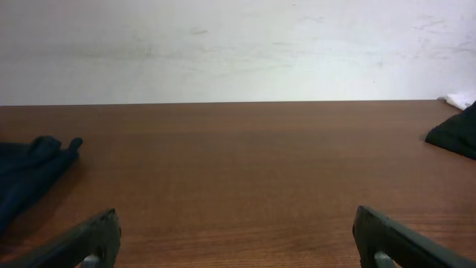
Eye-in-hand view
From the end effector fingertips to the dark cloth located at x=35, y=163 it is 37.5 cm.
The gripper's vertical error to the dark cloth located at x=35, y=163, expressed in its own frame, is 11.3 cm down.
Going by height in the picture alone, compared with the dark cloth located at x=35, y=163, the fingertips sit lower.
